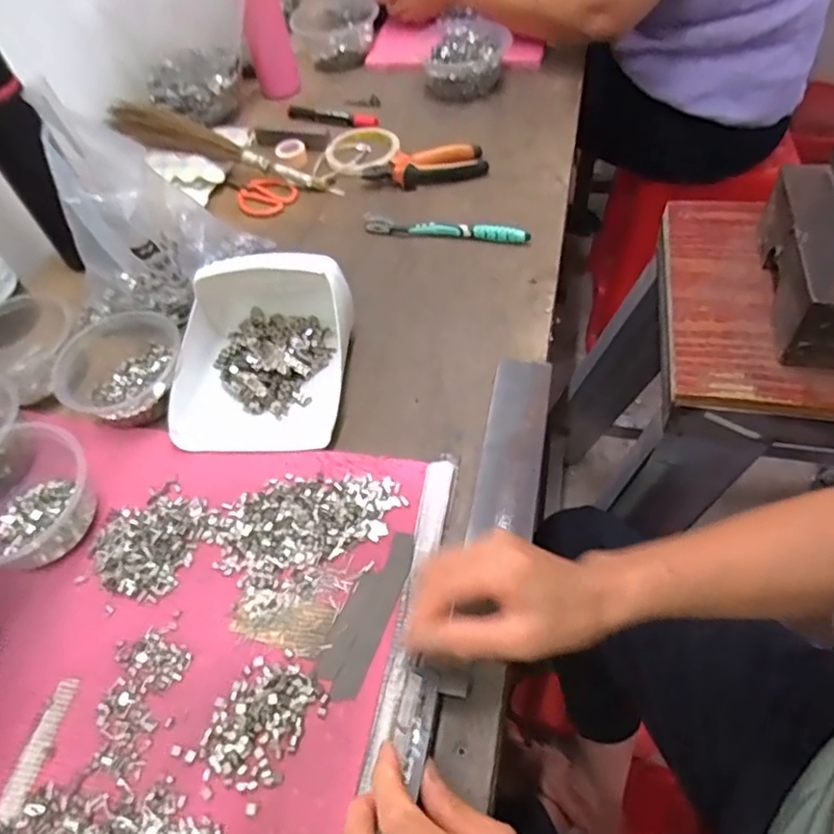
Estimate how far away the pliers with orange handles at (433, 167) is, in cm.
74.7
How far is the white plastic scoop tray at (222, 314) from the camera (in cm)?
54.5
